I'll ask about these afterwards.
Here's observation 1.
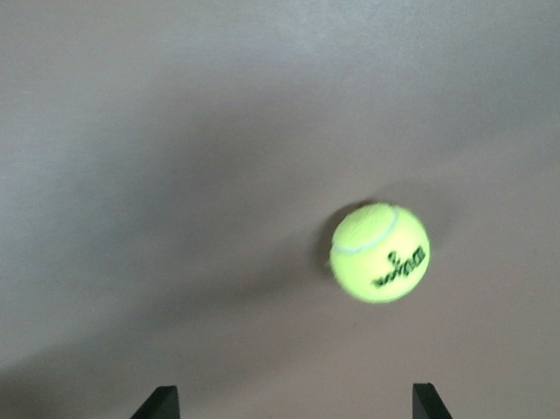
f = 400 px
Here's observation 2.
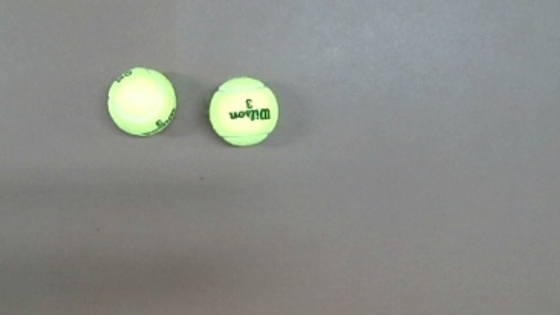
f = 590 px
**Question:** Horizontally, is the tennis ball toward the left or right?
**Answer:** Left.

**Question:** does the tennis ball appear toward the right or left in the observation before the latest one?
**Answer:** Right.

